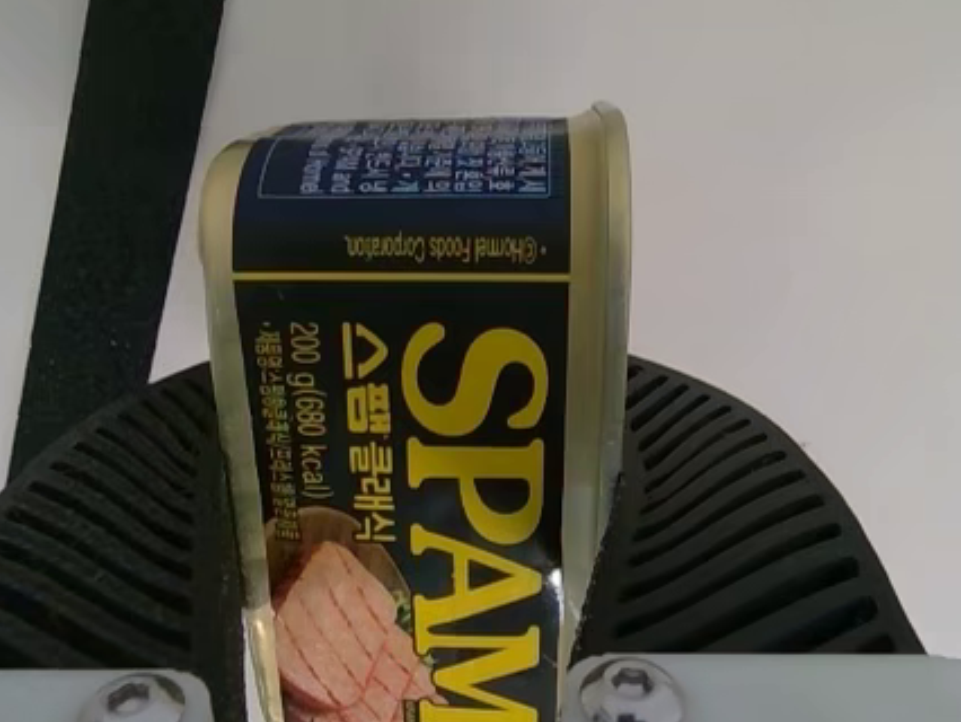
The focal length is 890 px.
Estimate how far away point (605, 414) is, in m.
0.097
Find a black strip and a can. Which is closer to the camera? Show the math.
Black strip: at (143, 134), depth ≈ 17.9 cm
Can: at (413, 425), depth ≈ 9.7 cm
Comparison: 9.7 < 17.9
Answer: can
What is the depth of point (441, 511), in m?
0.100
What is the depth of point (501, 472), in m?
0.098
